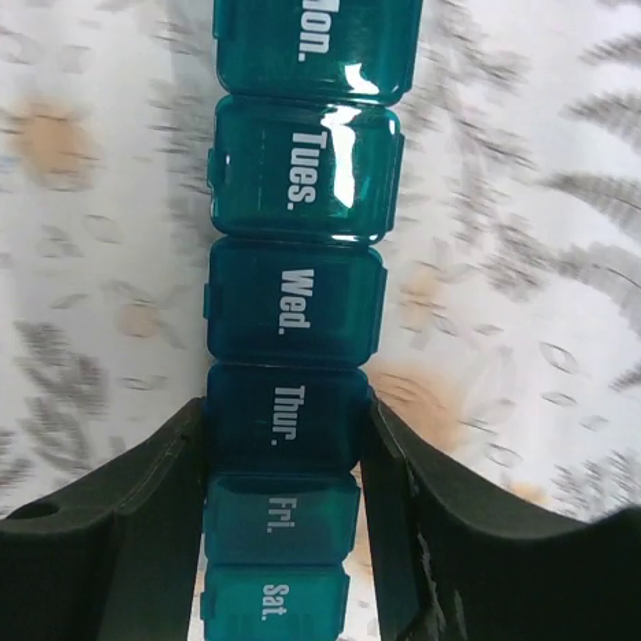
(1) Width of the organiser located at (297, 170) greater than 0.06 m?
Options: No | Yes
Solution: No
(2) Report the longest visible dimension of the organiser located at (297, 170).
Options: 0.064 m | 0.104 m | 0.167 m | 0.040 m
Solution: 0.040 m
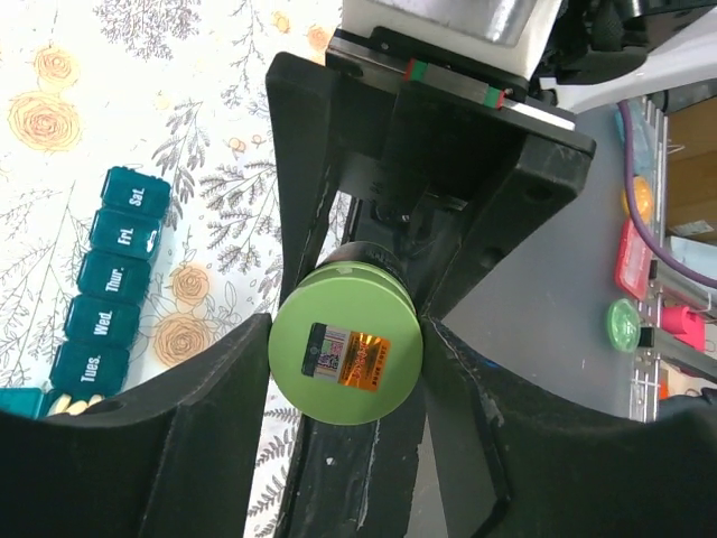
(3) Width of the pill box located at (98, 322) greater than 0.04 m?
Options: No | Yes
Solution: No
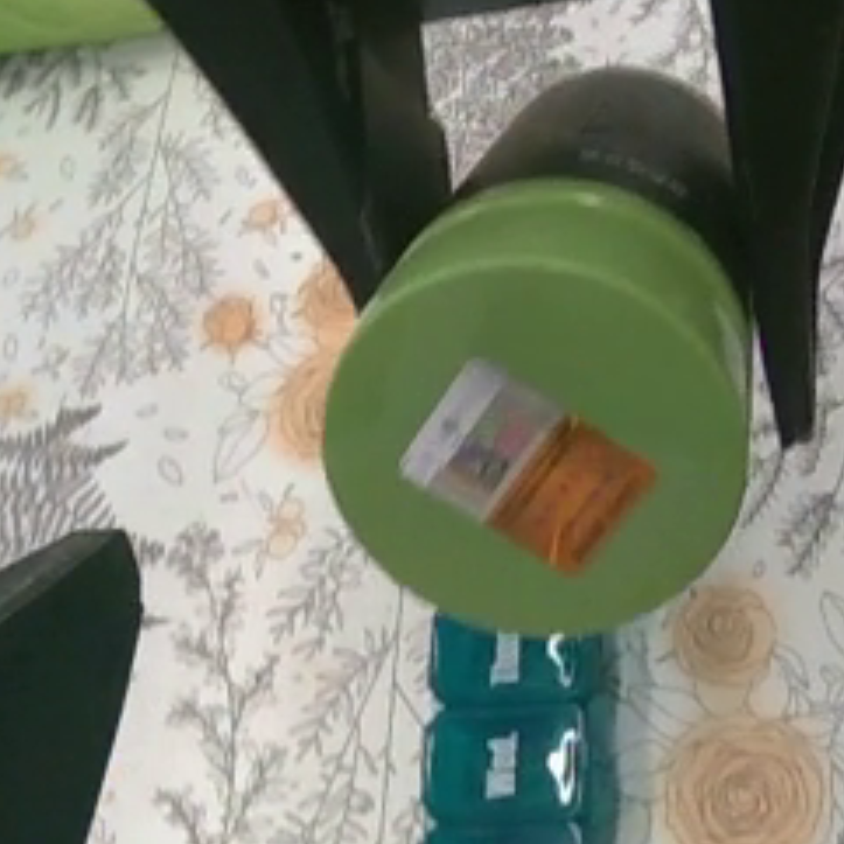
(4) Width of the light green bottle cap greater than 0.02 m?
Options: Yes | No
Solution: Yes
